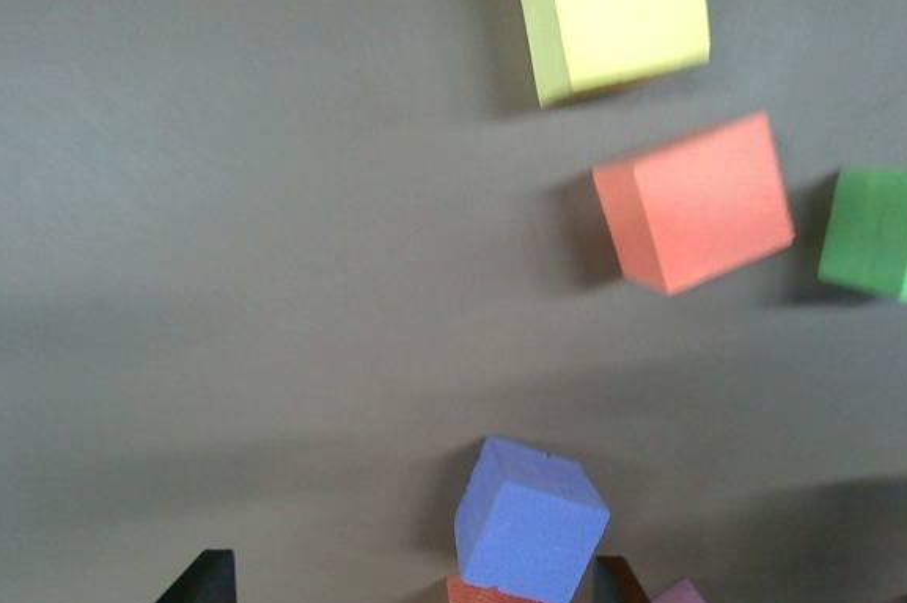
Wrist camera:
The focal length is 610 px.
(1) Is 'go left' good advice for getting the gripper to the orange block at column 694, row 208, judging by the camera view?
A) no
B) yes
Solution: A) no
(2) Is the orange block at column 694, row 208 closer to the right or left edge of the photo?
A) left
B) right
Solution: B) right
(3) Is it true or false that the green block at column 890, row 223 lies on the side of the blue block at column 533, row 514 opposite the left?
A) false
B) true
Solution: B) true
(4) If the green block at column 890, row 223 and the blue block at column 533, row 514 were swept rightward together in the camera's view, which of the blue block at column 533, row 514 or the green block at column 890, row 223 would be at the back, liable to be bumped from behind?
A) the green block
B) the blue block
Solution: B) the blue block
